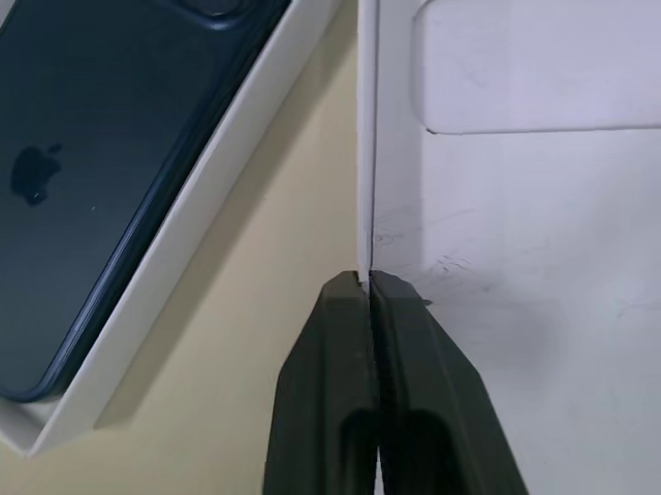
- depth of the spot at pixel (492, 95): 10.8 cm
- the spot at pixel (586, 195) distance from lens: 10.1 cm
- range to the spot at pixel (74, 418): 11.7 cm
